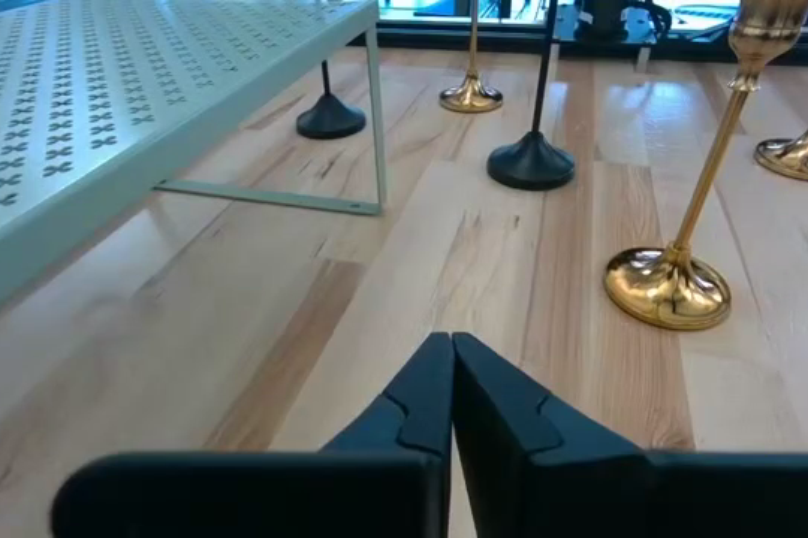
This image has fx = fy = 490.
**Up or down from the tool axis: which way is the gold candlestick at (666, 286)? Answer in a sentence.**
Move down.

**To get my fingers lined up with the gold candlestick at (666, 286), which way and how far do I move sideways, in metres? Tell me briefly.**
Maybe 0.133 meters right.

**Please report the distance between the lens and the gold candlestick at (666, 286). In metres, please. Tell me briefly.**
0.269 meters from the camera.

